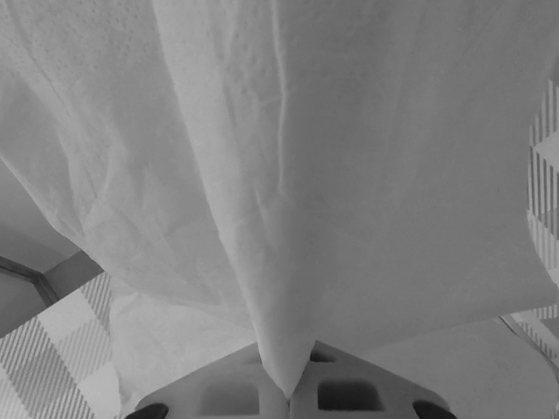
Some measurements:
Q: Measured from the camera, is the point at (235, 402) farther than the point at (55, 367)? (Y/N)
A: N
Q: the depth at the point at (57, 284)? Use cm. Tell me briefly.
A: Along the camera's viewing axis, the point at (57, 284) is 252.8 cm out.
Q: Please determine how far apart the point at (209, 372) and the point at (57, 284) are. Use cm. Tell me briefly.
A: From the point at (209, 372) to the point at (57, 284) it is 288.0 cm.
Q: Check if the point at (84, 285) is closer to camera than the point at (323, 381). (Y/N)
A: N
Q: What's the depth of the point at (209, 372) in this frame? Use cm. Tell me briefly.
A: In camera coordinates, the point at (209, 372) has a depth of 7.3 cm.
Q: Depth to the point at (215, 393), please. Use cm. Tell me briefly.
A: The distance from the camera to the point at (215, 393) is 7.1 cm.
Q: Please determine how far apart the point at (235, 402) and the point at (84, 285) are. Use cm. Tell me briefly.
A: The distance from the point at (235, 402) to the point at (84, 285) is 76.8 cm.
